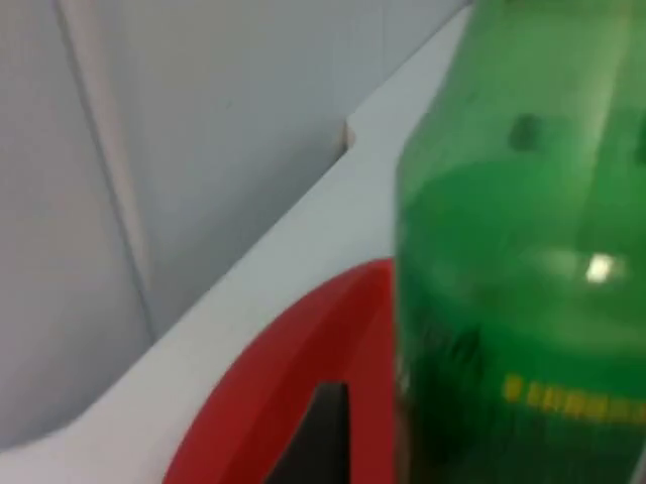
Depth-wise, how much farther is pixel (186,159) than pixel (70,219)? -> 71 mm
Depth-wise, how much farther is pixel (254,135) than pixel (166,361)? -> 125 mm
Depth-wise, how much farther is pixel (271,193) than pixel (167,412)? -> 192 mm
